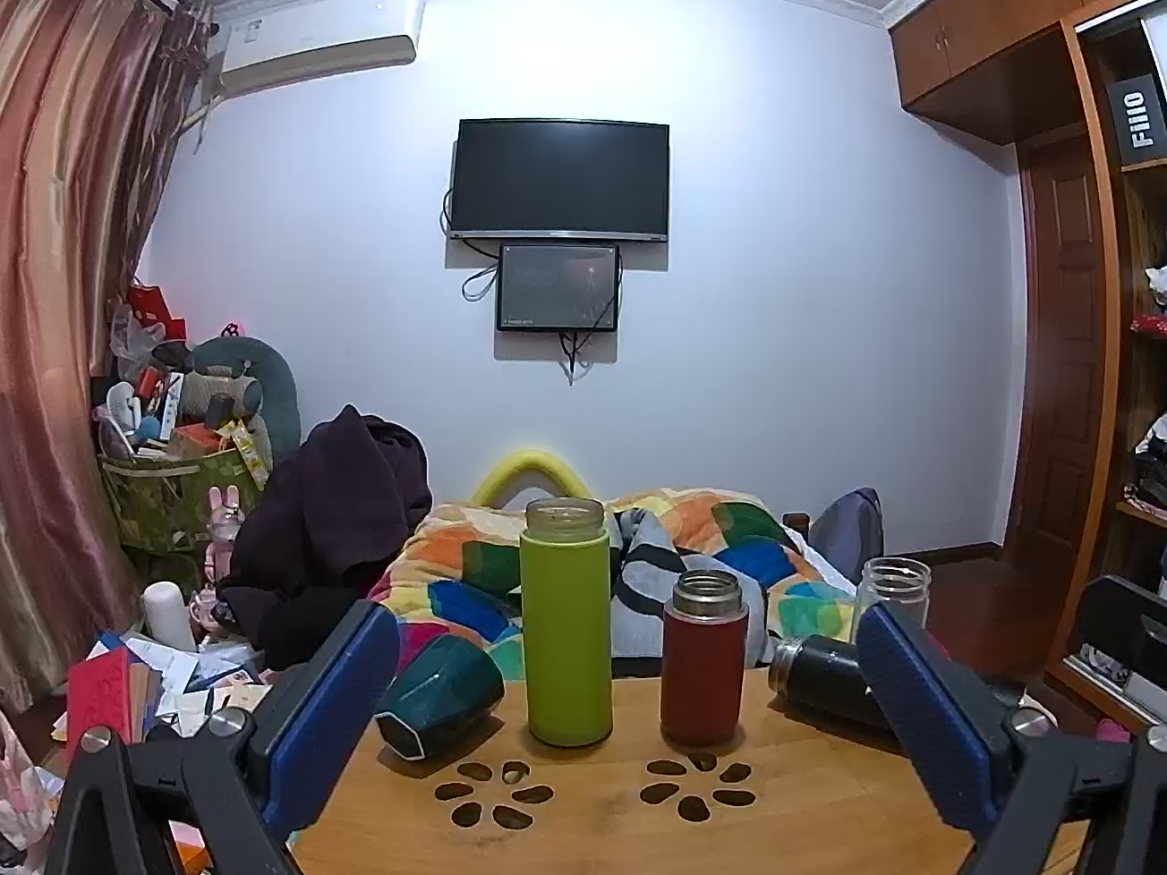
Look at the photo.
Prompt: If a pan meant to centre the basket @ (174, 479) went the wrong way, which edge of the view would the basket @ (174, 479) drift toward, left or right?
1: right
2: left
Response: 2

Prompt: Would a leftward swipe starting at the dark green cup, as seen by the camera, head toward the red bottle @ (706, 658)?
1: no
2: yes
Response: 1

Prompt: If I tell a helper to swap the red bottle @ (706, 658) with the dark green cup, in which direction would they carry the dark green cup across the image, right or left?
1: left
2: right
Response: 2

